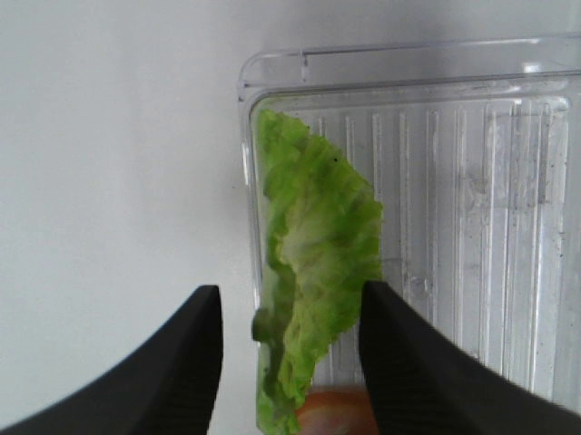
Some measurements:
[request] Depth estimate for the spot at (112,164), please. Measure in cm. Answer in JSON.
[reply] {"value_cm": 18.5}
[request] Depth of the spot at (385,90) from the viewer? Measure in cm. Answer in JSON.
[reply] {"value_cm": 18.0}
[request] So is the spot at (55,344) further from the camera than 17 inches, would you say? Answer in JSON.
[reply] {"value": false}
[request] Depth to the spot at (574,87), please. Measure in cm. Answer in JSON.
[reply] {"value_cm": 18.0}
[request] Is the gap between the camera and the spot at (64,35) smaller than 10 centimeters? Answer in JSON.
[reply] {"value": false}
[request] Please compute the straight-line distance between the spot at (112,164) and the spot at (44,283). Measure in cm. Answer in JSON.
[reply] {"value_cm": 6.1}
